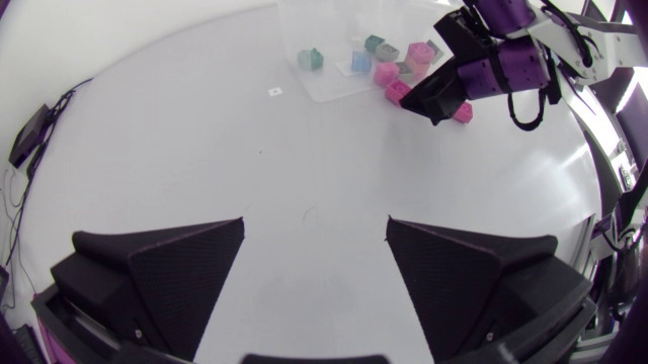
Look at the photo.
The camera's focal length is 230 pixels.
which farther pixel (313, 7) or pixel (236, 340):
Pixel (313, 7).
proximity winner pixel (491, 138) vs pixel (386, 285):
Pixel (386, 285).
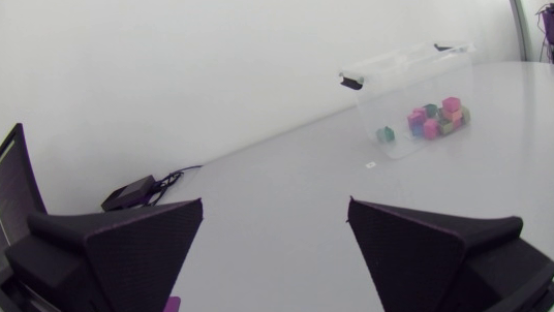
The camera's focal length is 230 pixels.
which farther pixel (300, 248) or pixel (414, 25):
Pixel (414, 25).
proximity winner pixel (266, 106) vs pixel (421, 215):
Pixel (421, 215).
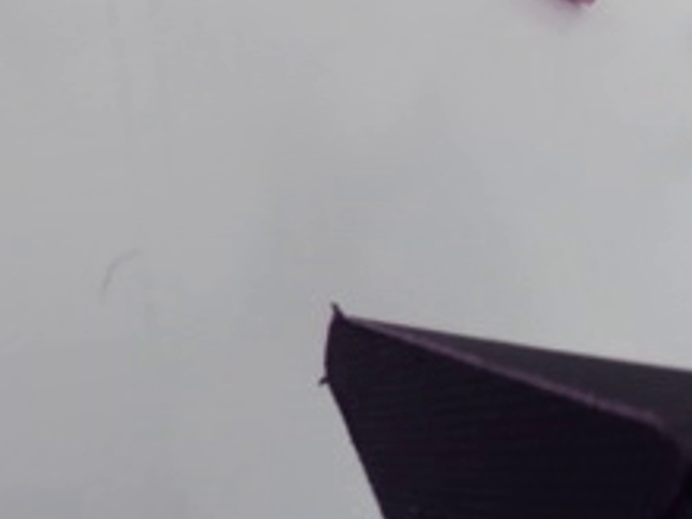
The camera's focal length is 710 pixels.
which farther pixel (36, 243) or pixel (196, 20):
Pixel (196, 20).
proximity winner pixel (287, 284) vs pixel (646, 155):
Pixel (287, 284).
